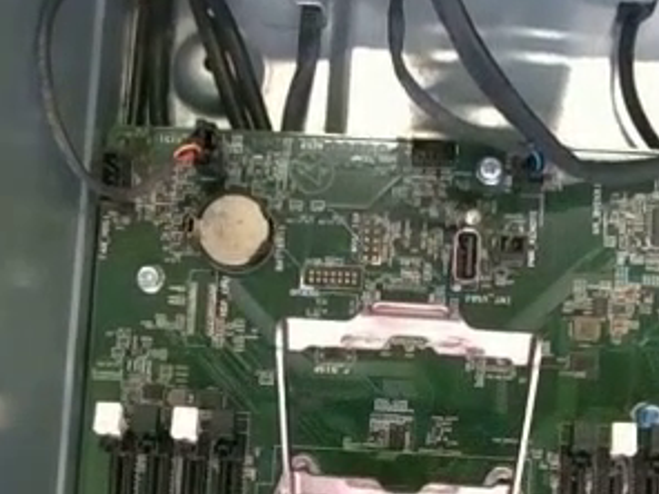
Are the camera and the surface at 139,161 less than 20in apart? (yes/no) yes
Estimate the distance between the camera and the surface at 81,170. 9.3in
Along the viewing direction, how far away is the surface at 517,78? 10.7in
Is the gap between the camera and the surface at 364,176 smaller than 20in? (yes/no) yes
Q: distance between the surface at 517,78 and the surface at 139,161? 4.5in
Judging from the image, how far is the surface at 450,159 from the surface at 346,123? 1.5in
distance from camera to the surface at 450,159? 9.9in
